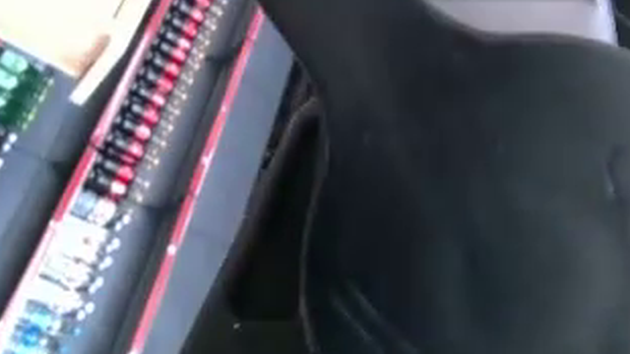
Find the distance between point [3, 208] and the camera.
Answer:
7.7 feet
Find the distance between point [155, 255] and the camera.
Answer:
8.4 feet
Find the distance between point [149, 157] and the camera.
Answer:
8.9 feet
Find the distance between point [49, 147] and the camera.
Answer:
8.2 feet
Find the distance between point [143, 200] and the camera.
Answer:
8.7 feet
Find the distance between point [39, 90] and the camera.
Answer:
8.3 feet
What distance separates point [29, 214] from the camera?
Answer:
7.9 feet
